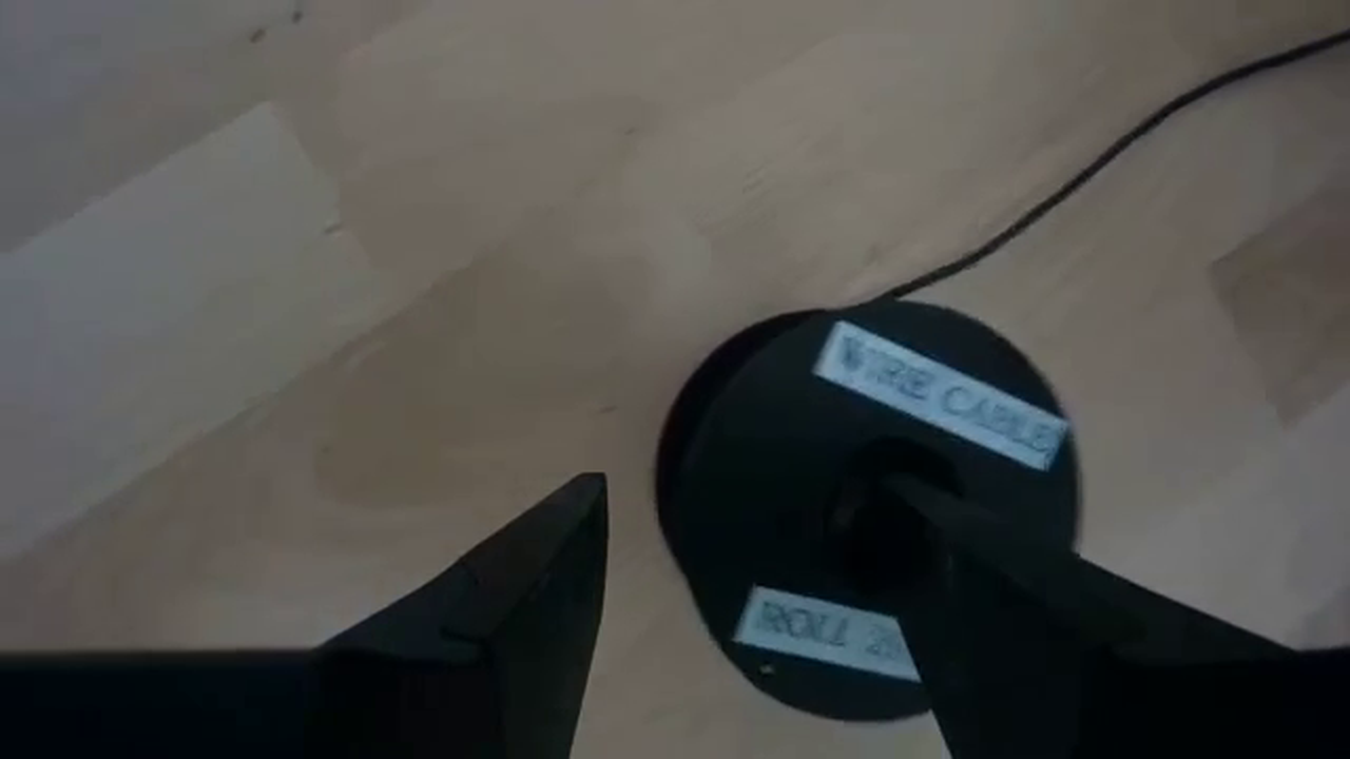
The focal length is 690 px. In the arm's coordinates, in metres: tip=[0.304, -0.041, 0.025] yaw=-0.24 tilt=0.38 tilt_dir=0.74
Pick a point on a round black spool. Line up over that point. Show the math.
Round black spool: pixel (781, 445)
Spot straight below the gripper: (733, 498)
Error right in the image: about 0.008 m
Error up in the image: about 0.009 m
Image right, in the arm's axes = (cos(yaw), sin(yaw)) = (cos(-0.24), sin(-0.24)) = (0.971, -0.238)
Image up, in the arm's axes = (-sin(yaw), cos(yaw)) = (0.238, 0.971)
Move = error right * image right + error up * image up = 0.008 * (0.971, -0.238) + 0.009 * (0.238, 0.971) = (0.010, 0.007) m
New position = tip + move = (0.304, -0.041) + (0.010, 0.007) = (0.314, -0.034) m
Distance to move = sqrt(0.010^2 + 0.007^2) = 0.012 m
Lined up already (within 0.02 m)? 0.012 < 0.02, so yes
